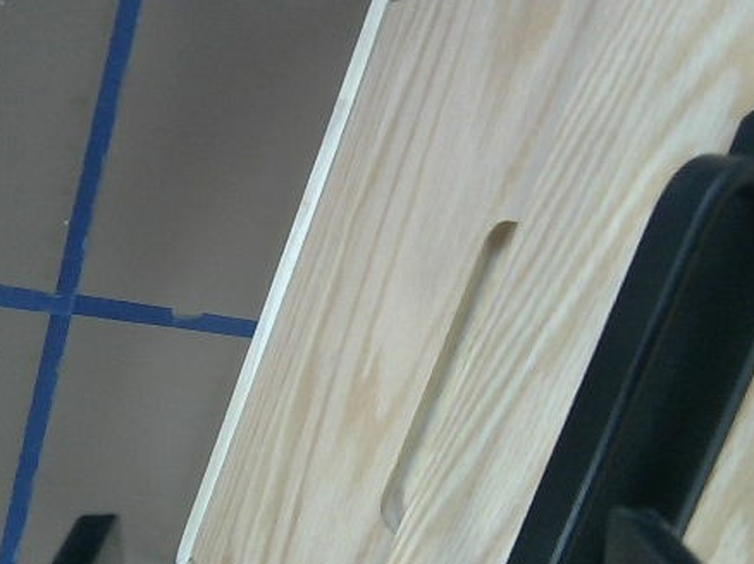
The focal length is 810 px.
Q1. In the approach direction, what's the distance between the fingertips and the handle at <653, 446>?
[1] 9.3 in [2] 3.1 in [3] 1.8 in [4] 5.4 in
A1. [3] 1.8 in

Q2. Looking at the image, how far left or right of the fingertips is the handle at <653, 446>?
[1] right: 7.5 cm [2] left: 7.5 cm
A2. [1] right: 7.5 cm

